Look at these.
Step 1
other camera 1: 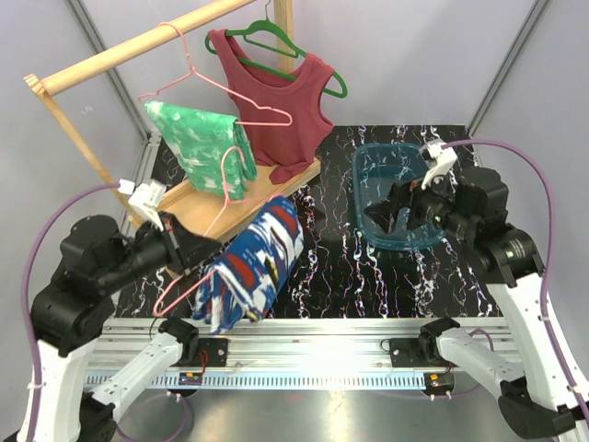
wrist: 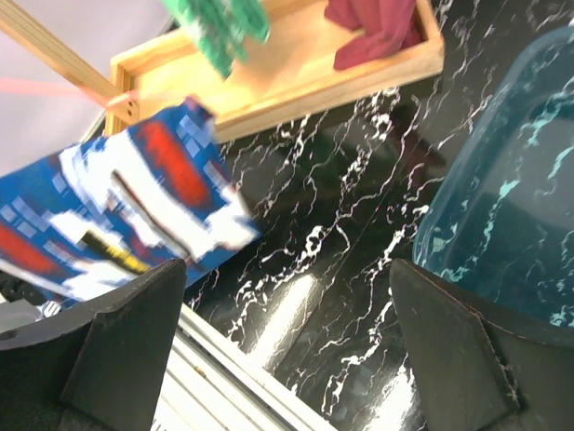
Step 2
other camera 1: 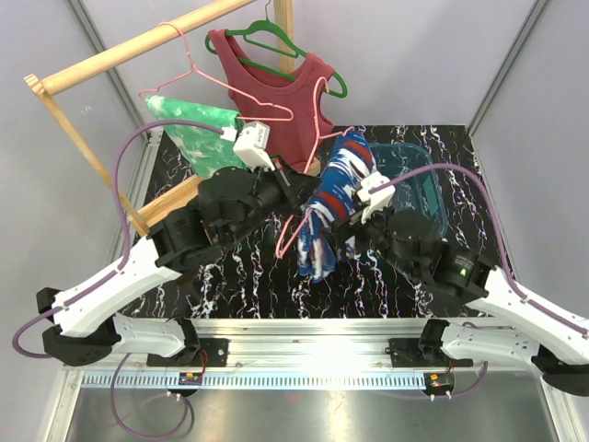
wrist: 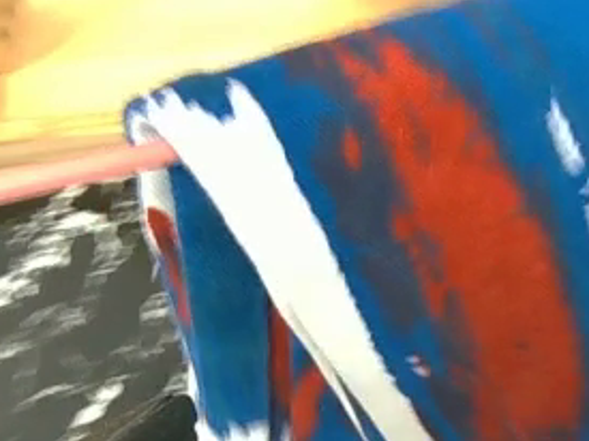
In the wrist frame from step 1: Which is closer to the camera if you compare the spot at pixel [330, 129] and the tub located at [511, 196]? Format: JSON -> {"value": "tub located at [511, 196]"}
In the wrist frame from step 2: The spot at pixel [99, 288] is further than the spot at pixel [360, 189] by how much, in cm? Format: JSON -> {"value_cm": 40.8}
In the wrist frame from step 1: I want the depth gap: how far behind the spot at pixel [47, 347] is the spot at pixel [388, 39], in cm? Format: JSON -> {"value_cm": 37.1}
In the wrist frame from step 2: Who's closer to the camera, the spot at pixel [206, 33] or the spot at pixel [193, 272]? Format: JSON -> {"value": "spot at pixel [193, 272]"}
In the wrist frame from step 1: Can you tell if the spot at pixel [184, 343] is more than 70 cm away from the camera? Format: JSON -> {"value": false}
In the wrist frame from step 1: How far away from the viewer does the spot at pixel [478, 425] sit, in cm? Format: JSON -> {"value_cm": 8.1}
